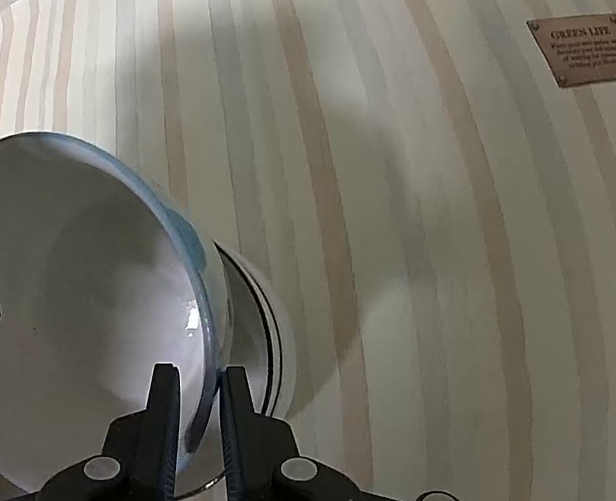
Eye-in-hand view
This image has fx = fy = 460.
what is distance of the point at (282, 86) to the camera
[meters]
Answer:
0.259 meters, roughly.
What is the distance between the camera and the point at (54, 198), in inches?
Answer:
The depth is 5.7 inches.
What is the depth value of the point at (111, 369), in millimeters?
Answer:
Roughly 166 millimeters from the viewpoint.
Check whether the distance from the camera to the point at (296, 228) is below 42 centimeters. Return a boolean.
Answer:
True
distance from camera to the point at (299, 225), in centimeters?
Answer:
Depth: 24.2 centimeters.
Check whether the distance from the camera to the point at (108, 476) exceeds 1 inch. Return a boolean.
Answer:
True
